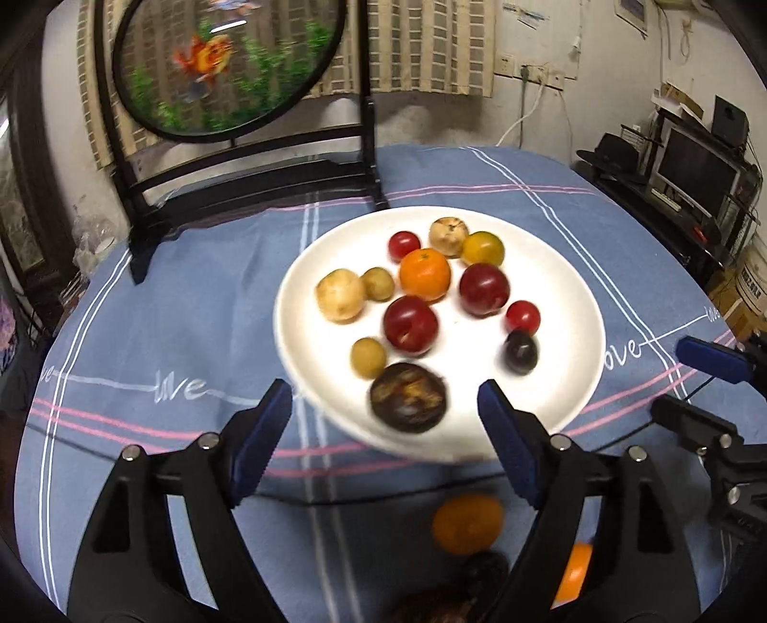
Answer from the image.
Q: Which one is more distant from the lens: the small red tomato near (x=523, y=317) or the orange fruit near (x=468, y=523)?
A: The small red tomato.
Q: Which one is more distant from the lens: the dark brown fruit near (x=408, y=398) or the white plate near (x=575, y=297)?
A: The white plate.
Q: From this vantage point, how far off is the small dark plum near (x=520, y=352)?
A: 175 mm.
